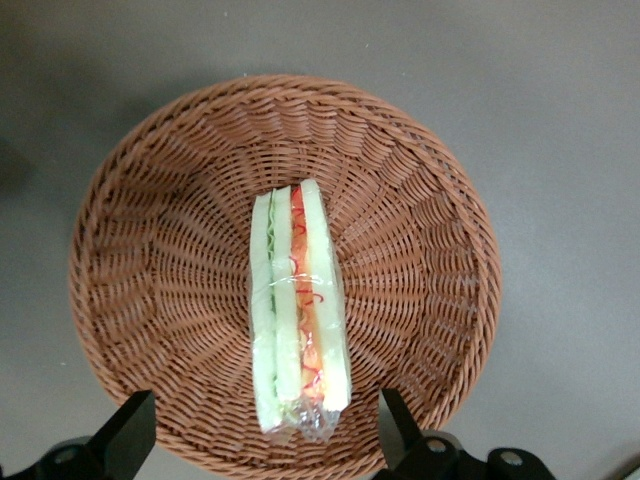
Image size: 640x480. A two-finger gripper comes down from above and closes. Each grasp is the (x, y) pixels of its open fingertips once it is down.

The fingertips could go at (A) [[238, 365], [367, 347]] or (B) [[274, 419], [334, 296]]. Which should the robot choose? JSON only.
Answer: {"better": "A", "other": "slips"}

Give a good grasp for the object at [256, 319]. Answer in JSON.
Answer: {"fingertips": [[226, 349], [373, 338]]}

